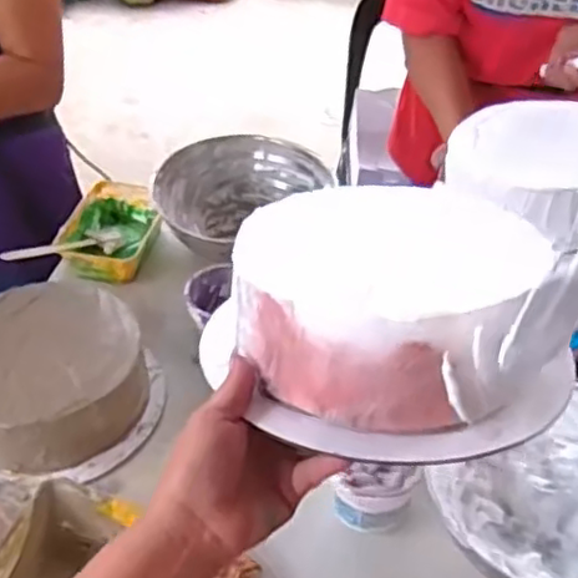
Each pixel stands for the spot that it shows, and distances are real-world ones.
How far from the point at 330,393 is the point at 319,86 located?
7.563ft

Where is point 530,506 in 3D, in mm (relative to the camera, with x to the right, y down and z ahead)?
(231, 208, 710)

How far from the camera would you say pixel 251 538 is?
16.31 inches

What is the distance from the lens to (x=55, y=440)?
718 millimetres

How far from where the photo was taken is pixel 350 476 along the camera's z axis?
2.172ft

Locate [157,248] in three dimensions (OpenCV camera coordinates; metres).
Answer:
(-0.174, -0.053, 0.999)

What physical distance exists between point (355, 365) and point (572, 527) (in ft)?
1.375

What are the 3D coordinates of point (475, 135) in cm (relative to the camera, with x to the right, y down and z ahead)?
(20.6, -17.0, 82.5)

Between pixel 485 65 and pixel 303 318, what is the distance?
76.9 cm

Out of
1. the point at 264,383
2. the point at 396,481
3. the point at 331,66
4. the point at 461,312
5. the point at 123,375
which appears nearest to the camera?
the point at 461,312

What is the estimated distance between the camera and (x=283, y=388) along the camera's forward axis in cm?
44.3

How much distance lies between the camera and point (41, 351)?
77.0 cm

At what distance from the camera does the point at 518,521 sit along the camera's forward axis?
2.328ft

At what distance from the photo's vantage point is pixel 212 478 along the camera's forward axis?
0.409 meters

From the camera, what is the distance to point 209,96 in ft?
8.653

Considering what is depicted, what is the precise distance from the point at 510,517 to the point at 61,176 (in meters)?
0.688

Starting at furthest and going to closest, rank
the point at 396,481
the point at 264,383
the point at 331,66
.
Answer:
the point at 331,66 → the point at 396,481 → the point at 264,383

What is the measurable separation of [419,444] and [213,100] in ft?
7.681

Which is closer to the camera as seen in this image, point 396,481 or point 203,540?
point 203,540

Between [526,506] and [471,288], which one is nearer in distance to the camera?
[471,288]

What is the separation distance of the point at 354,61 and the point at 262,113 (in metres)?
0.803

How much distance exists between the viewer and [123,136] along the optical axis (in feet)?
7.965
